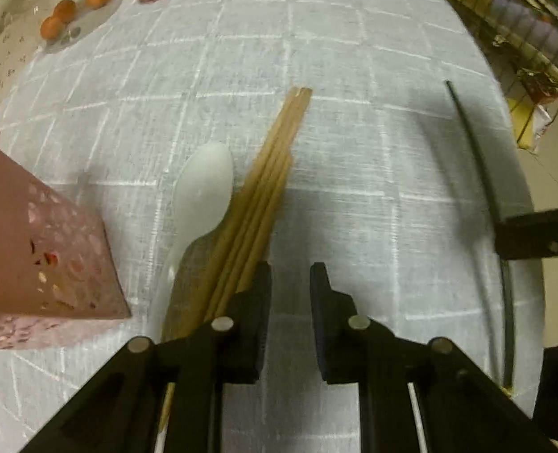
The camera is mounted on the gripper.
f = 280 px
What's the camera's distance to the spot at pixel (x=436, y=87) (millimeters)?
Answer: 183 millimeters
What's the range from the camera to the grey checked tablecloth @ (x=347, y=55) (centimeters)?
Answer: 19.0 centimeters
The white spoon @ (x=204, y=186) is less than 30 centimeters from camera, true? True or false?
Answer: true
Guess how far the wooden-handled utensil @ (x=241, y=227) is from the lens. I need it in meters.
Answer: 0.149 meters
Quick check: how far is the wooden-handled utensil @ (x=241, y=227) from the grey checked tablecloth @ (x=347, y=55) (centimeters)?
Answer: 16.6 centimeters
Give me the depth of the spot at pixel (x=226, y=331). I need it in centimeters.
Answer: 7.8 centimeters
